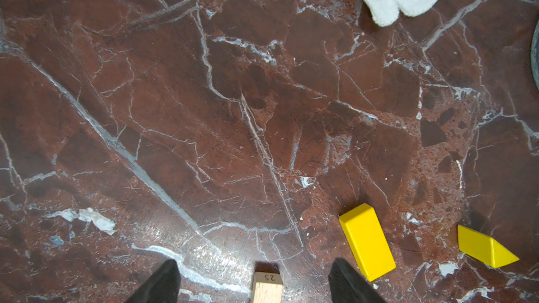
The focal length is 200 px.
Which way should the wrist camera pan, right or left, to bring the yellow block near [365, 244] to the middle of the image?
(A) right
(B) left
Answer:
(A)
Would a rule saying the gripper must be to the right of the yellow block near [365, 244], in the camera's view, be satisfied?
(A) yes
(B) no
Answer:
(B)
